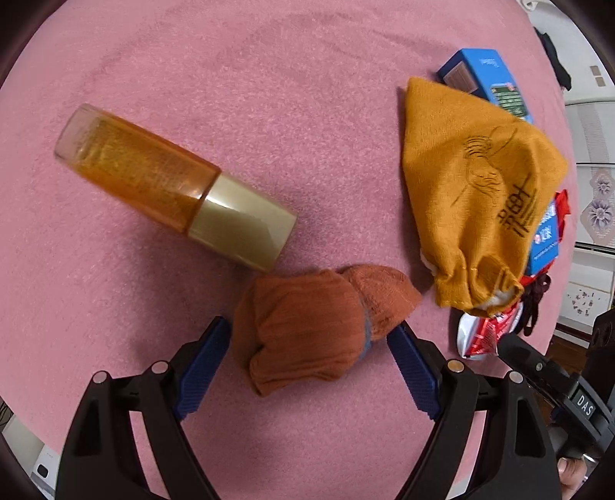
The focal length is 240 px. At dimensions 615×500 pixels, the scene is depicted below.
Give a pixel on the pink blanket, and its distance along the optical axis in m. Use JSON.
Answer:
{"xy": [269, 77], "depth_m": 0.094}

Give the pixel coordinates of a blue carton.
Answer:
[484, 73]

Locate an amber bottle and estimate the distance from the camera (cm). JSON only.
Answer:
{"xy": [169, 189], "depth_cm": 7.1}

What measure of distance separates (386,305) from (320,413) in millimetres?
86

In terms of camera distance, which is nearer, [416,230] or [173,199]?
[173,199]

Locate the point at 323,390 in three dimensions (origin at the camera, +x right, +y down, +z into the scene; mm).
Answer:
(9, 79, 125)

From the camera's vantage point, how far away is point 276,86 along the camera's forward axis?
0.314 ft

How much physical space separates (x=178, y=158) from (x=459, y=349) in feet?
0.681

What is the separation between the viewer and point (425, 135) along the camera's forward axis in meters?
0.107

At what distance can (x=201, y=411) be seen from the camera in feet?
0.353

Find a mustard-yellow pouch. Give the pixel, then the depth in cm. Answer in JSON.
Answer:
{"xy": [473, 200], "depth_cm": 10.1}

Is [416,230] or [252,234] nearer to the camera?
[252,234]

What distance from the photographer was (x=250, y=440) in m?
0.118

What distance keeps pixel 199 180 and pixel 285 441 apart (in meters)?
0.161

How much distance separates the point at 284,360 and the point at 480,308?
11.2 cm

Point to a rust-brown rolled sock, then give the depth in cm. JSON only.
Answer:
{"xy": [308, 335], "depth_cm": 8.5}

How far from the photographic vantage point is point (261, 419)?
0.118 metres

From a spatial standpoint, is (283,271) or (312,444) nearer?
(283,271)

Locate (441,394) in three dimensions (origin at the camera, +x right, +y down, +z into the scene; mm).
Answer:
(44, 46, 61)

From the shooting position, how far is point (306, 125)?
103 mm

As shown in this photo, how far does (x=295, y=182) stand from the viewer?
0.347 feet

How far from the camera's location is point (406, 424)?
0.507 feet
